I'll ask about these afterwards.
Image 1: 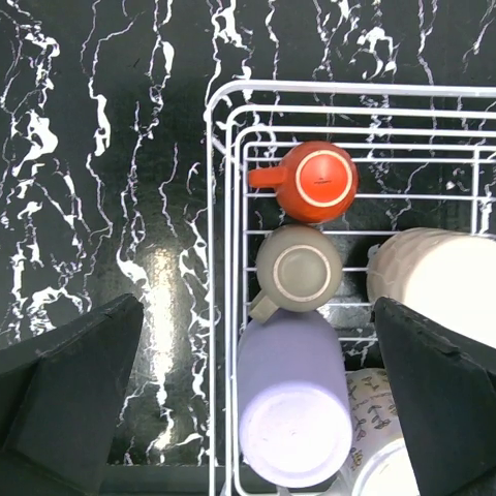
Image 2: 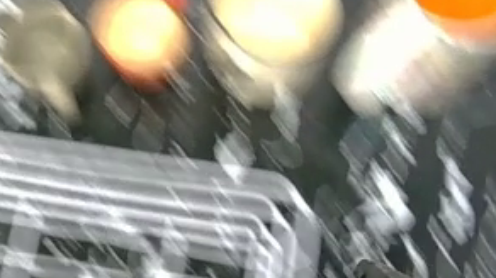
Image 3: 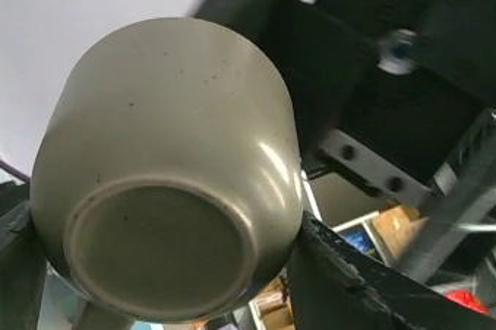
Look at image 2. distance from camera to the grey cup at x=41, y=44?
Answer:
51.2cm, roughly.
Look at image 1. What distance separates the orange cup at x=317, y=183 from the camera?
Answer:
Looks like 27.3cm.
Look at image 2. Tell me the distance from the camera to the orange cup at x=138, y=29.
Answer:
I'd say 50.1cm.
